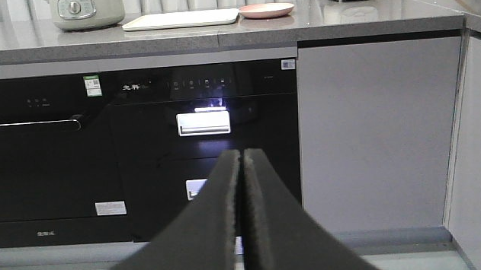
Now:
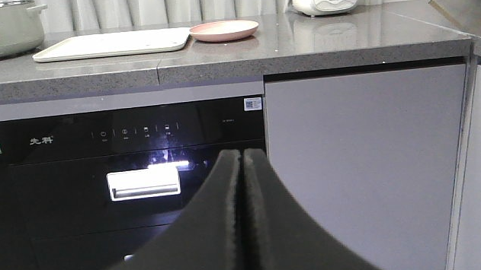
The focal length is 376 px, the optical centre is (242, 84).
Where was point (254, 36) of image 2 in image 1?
[290, 15]
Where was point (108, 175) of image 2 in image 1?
[177, 115]
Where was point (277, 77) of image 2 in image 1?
[308, 43]
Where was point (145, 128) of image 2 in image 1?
[206, 81]
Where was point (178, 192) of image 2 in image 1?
[229, 131]
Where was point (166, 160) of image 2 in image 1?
[220, 106]
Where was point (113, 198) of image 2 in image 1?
[181, 134]
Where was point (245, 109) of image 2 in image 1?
[282, 68]
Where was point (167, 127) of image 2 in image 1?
[222, 80]
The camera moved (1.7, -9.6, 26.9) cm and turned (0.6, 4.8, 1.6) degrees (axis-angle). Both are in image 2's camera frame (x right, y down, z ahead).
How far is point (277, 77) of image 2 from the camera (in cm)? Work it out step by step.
Same point in image 1: (308, 43)
Lens distortion: small
Corrected for the turn = (308, 43) rotated by (-0.6, -4.8, -1.6) degrees = (275, 46)
Parallax in y = 46 − 77 = -31 px
Pixels from centre = 46 − 84 = -38 px
Depth = (focal length × move down − pixels from centre × move ahead) / parallax = (376 × (-9.6) − (-38) × 26.9) / (-31) = (-3609.6 − (-1022.2)) / (-31) = -2587.4 / (-31) = 83.5 cm
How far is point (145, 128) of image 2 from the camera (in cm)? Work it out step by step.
Same point in image 1: (206, 81)
Lens distortion: small
Corrected for the turn = (206, 81) rotated by (-0.6, -4.8, -1.6) degrees = (174, 86)
Parallax in y = 86 − 128 = -42 px
Pixels from centre = 86 − 84 = 2 px
Depth = (focal length × move down − pixels from centre × move ahead) / parallax = (376 × (-9.6) − 2 × 26.9) / (-42) = (-3609.6 − 53.8) / (-42) = -3663.4 / (-42) = 87.2 cm
